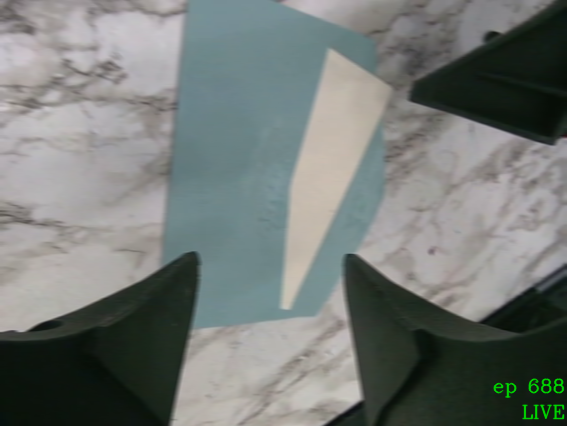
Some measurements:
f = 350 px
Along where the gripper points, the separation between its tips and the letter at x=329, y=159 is 118 millimeters.
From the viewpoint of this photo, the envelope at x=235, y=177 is 231 millimeters away.
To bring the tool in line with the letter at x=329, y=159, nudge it right.
